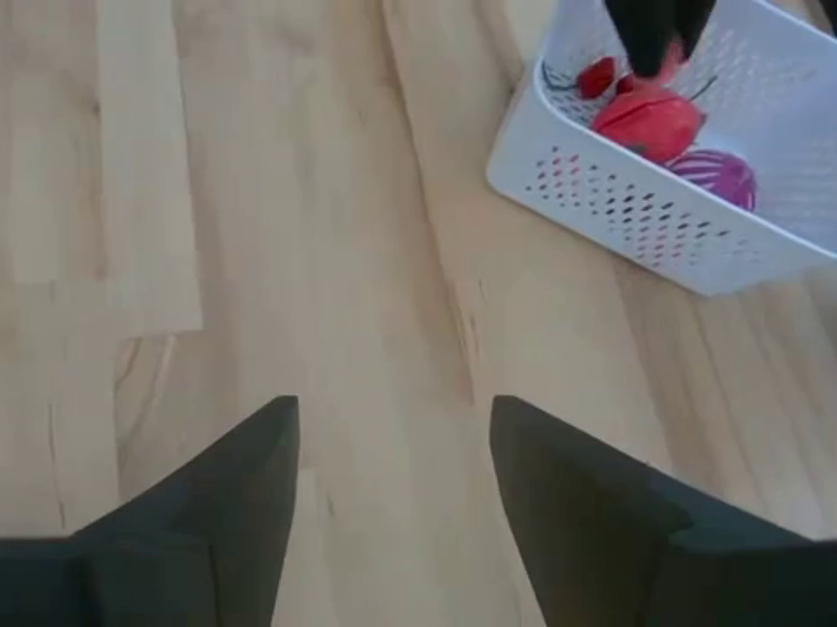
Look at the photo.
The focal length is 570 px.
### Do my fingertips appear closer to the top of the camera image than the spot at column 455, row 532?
yes

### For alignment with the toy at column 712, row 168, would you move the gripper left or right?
right

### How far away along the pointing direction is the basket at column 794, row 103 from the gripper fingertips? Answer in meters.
about 0.284 m

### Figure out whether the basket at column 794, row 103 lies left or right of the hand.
right

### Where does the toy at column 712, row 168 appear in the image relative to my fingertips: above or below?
above

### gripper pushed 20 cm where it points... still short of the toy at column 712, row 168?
yes

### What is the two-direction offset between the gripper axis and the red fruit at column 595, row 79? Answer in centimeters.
15.5 cm to the right; 7.4 cm up

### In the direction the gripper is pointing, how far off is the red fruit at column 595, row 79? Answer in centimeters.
about 31.5 cm

